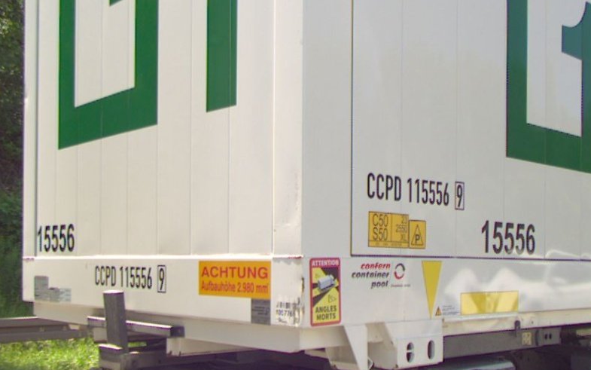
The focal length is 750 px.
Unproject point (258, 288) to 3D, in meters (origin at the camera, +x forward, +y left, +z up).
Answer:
(3.40, 0.17, -0.46)

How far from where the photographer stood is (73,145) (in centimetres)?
487

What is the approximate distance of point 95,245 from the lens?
4.61 metres

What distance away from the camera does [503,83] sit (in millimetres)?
3803

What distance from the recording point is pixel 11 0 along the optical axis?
2.07m

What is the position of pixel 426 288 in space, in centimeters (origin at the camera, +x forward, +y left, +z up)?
(330, -57, -44)

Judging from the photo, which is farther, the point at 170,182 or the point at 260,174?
the point at 170,182

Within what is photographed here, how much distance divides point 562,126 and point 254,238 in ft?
6.25

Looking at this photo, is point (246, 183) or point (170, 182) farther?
point (170, 182)

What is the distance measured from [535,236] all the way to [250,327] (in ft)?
4.95

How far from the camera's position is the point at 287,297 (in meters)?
3.24

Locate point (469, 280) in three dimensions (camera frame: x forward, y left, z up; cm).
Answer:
(354, -81, -43)

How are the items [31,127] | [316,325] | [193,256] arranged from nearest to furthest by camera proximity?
[31,127], [316,325], [193,256]

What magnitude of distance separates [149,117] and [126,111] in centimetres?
26

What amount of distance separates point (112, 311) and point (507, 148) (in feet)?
8.06

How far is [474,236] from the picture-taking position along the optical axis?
3.60 m

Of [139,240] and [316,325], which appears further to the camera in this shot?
[139,240]

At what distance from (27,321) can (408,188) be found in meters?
1.77

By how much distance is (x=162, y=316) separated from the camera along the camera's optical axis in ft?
12.6

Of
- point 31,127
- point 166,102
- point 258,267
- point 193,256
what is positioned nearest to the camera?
point 31,127

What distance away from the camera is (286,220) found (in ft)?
10.8

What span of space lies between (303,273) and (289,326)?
0.26m

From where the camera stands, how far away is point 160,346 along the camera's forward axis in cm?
379
